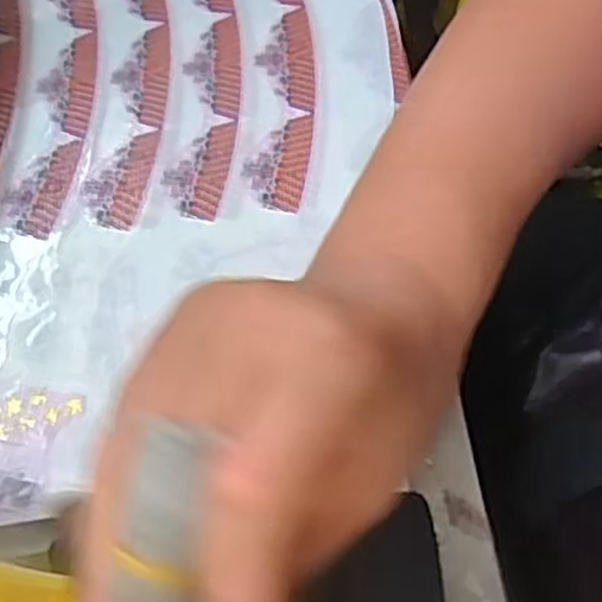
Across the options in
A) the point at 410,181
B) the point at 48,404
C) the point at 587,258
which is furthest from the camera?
the point at 587,258

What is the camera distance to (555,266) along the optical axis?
1.583 ft

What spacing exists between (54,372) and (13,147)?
0.141 metres

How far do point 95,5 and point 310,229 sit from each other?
216 millimetres

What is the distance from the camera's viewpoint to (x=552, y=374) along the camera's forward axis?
396mm

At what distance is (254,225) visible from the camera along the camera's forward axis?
0.420 m

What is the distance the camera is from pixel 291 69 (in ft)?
1.535

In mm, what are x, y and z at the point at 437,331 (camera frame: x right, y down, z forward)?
(43, 9, 268)

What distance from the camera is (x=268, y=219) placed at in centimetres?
42.2

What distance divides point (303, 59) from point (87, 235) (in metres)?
0.163

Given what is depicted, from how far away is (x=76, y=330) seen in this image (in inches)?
15.67

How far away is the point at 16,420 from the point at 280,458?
229 millimetres

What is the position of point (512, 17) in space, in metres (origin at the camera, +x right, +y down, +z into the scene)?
(0.084, -0.113, 0.318)

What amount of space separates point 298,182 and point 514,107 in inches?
5.90

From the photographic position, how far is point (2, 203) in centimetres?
43.5

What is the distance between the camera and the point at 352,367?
20.5 centimetres

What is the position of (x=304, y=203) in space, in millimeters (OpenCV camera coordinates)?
(2, -52, 426)

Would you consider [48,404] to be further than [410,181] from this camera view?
Yes

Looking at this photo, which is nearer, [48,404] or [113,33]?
[48,404]

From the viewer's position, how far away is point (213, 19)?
1.598 feet

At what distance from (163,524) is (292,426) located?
3.7cm

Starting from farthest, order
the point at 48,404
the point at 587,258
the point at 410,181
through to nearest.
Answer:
the point at 587,258
the point at 48,404
the point at 410,181
